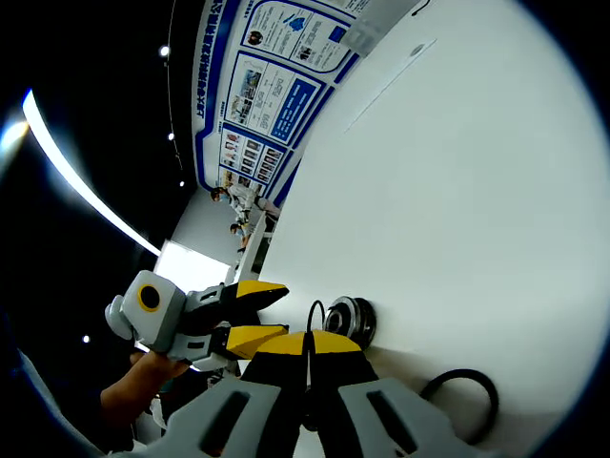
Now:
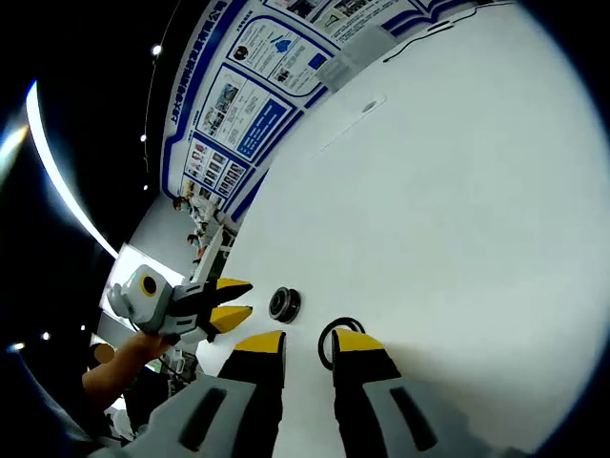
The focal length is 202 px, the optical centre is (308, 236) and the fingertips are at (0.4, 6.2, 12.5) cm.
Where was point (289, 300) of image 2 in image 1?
[358, 320]
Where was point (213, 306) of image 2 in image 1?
[232, 325]
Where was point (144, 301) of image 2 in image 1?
[145, 319]
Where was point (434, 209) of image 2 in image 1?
out of view
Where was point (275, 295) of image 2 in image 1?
[333, 310]
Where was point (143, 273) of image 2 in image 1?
[141, 283]
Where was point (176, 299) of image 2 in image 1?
[189, 310]
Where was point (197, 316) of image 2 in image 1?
[212, 337]
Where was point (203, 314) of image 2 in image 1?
[220, 334]
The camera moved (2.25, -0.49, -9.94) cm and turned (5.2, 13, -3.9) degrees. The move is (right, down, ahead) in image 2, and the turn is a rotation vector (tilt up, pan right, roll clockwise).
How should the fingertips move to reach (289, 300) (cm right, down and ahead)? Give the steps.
In image 1: (358, 320)
Lens distortion: small
Without the rotation = (358, 320) rotated by (-5.2, -13, 3.9) degrees = (306, 342)
Disparity in y = 342 - 300 = 42 px
Pixels from centre = 342 - 236 = 106 px
Depth = (focal length * move down - pixels from centre * move ahead) / disparity = (202 * (-0.49) - 106 * (-9.94)) / 42 = (-98.98 - (-1053.64)) / 42 = 954.66 / 42 = 22.7 cm
Right of the camera ≈ -2.3 cm
Down from the camera ≈ 7.4 cm
Offset = (right, down, depth) - fingertips = (-2.3, 7.4, 22.7) - (0.4, 6.2, 12.5) = (-2.7, 1.2, 10.2) cm
Would closing now pinch that exact spot? no
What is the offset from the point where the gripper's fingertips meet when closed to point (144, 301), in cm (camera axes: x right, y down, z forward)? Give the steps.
In image 1: (145, 319)
Lens distortion: too large to triangulate
Depth ≈ 17.1 cm
Right of the camera ≈ -19.5 cm
Down from the camera ≈ 7.7 cm
Offset = (right, down, depth) - fingertips = (-19.5, 7.7, 17.1) - (0.4, 6.2, 12.5) = (-19.9, 1.5, 4.6) cm
Would closing now pinch that exact spot? no
